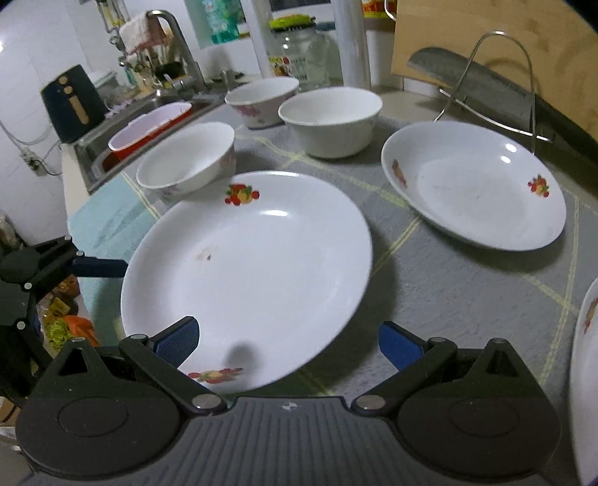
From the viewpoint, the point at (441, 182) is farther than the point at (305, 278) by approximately 0.039 meters.
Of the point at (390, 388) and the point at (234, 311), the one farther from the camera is the point at (234, 311).
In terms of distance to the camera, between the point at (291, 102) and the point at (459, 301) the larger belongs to the point at (291, 102).
